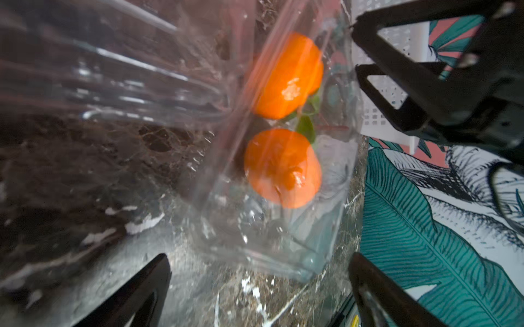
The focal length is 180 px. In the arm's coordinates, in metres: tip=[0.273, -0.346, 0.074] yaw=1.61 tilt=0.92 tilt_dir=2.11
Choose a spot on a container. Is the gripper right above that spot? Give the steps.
Container: pixel (264, 216)
Spot straight below the gripper: (192, 226)
Error right in the image: about 0.083 m
Error up in the image: about -0.015 m (measured in the arm's xy plane; from this camera angle, the point appears above the landing spot)
Image right, in the arm's axes = (cos(yaw), sin(yaw)) = (cos(1.61), sin(1.61)) = (-0.039, 0.999)
Image up, in the arm's axes = (-sin(yaw), cos(yaw)) = (-0.999, -0.039)
Move = error right * image right + error up * image up = 0.083 * (-0.039, 0.999) + (-0.015) * (-0.999, -0.039) = (0.012, 0.084) m
New position = tip + move = (0.273, -0.346) + (0.012, 0.084) = (0.285, -0.262) m
Distance to move = sqrt(0.012^2 + 0.084^2) = 0.085 m
Lined up (within 0.02 m)? 0.085 >= 0.02, so no
